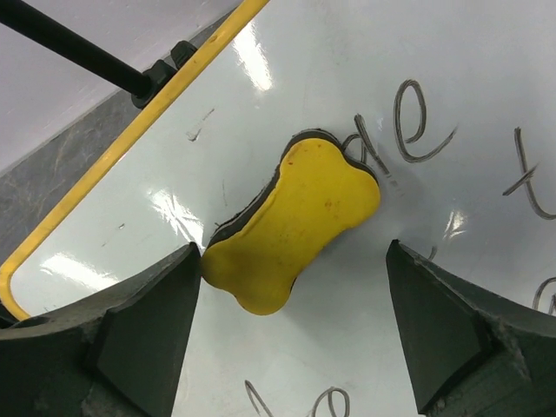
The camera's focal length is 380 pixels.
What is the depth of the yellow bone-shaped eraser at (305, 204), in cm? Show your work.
True size ≈ 6.8 cm
Endpoints: (226, 291), (350, 157)
Apparent size = √((350 − 226)² + (291 − 157)²) = 183 px
Distance from the camera = focal length × true size ÷ apparent size = 380 × 6.8 ÷ 183 = 14.1 cm
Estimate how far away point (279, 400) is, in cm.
17.5
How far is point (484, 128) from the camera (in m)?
0.130
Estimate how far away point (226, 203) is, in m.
0.147
